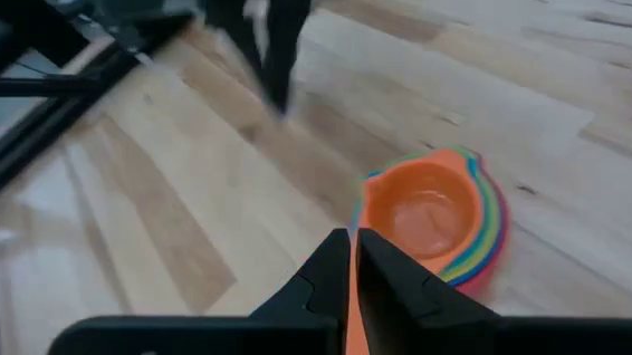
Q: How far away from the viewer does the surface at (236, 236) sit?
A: Roughly 314 millimetres from the viewpoint.
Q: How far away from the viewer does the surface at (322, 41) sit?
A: Roughly 404 millimetres from the viewpoint.
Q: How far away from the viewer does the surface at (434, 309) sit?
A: Roughly 60 millimetres from the viewpoint.
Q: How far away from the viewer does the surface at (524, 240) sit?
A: Roughly 223 millimetres from the viewpoint.
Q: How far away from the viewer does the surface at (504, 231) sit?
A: Roughly 182 millimetres from the viewpoint.
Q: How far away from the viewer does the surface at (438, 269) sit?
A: Roughly 174 millimetres from the viewpoint.
